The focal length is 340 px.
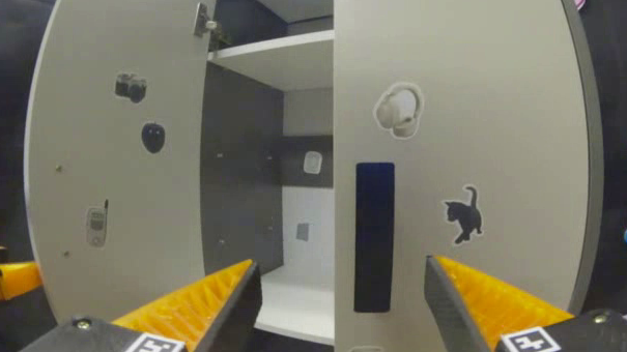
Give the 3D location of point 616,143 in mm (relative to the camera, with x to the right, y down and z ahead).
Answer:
(664, -46, 497)

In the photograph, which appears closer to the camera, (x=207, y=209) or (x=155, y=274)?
(x=155, y=274)

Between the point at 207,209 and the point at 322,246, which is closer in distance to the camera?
the point at 207,209

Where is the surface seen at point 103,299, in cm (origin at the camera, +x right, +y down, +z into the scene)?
(-26.7, 19.1, 33.2)

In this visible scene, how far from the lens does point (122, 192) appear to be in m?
0.377

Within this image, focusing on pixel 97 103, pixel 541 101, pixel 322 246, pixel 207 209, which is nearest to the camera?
pixel 541 101

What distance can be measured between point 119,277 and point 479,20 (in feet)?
1.789

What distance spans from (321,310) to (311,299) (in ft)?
0.171

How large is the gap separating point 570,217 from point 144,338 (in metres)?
0.373

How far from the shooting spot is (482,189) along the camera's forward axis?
0.920 ft

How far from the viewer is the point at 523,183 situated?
276mm

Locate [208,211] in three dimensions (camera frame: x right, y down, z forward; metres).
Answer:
(-0.178, 0.073, 0.541)

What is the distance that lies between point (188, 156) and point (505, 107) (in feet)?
1.441

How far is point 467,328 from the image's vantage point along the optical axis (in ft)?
0.311

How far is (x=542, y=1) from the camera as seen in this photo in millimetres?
252

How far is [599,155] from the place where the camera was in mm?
263

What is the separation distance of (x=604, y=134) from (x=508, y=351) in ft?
2.438

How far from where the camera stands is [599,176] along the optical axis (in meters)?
0.265

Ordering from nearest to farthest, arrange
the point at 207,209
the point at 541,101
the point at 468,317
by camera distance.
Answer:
the point at 468,317 → the point at 541,101 → the point at 207,209

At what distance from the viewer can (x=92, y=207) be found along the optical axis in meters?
0.333

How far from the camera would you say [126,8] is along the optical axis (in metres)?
0.335

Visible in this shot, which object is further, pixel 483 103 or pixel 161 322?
pixel 483 103
